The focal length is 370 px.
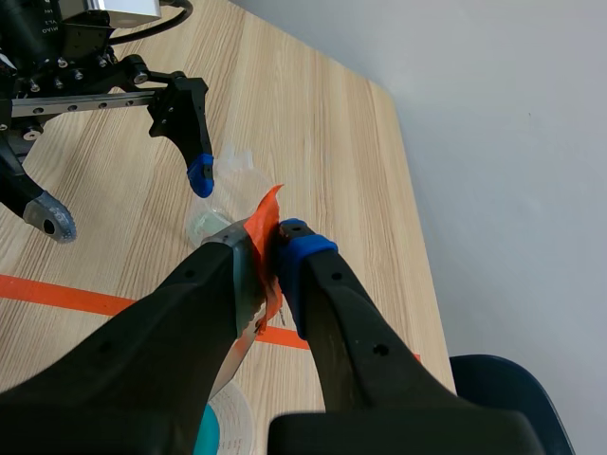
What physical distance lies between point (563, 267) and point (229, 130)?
2.849ft

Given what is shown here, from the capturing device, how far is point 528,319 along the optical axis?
104.1 cm

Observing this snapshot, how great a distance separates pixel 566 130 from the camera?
0.770 metres

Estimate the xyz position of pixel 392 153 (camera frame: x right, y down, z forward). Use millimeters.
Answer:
(176, -153, 786)

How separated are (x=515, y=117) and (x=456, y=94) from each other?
0.448ft

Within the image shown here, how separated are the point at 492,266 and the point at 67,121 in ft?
3.320

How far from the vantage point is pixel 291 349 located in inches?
17.33

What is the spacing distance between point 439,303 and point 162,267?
0.985 meters

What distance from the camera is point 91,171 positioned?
42.1cm

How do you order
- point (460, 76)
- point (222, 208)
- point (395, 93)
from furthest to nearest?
point (395, 93)
point (460, 76)
point (222, 208)

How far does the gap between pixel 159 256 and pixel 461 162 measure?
30.25 inches

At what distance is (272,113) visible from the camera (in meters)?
0.645

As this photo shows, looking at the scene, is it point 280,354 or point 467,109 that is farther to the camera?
point 467,109

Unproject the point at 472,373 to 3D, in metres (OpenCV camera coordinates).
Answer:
(0.253, 0.228, 0.568)

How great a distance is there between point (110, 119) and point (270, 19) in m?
0.660

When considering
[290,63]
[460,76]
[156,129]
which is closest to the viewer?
[156,129]

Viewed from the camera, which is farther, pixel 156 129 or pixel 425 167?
pixel 425 167

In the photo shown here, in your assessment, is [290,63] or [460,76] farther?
[460,76]

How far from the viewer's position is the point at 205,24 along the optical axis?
2.207 ft

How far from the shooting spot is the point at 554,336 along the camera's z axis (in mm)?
1026

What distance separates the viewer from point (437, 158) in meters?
0.948

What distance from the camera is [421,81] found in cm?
87.2

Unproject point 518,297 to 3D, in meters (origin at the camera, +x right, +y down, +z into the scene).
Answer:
(0.581, 0.200, 1.022)
